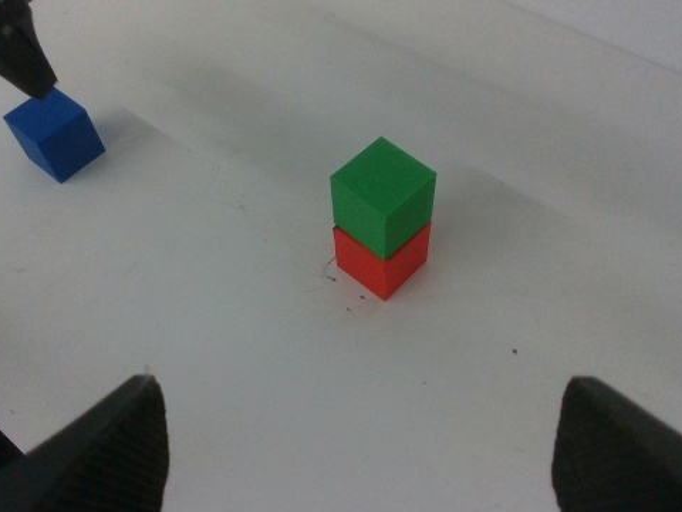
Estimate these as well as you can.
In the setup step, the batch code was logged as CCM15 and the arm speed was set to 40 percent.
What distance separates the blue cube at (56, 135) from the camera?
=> Around 538 mm
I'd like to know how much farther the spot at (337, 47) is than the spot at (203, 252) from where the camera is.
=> Around 152 mm
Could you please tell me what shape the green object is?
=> The green object is a cube.
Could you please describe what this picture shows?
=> A green cube sits on top of a red cube on a white surface, with a blue cube off to the upper left and dark gripper jaws at the bottom edge.
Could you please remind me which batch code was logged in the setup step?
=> CCM15
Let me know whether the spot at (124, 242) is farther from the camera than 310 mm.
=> Yes
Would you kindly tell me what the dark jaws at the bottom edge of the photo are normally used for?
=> They are normally used for gripping and holding objects.
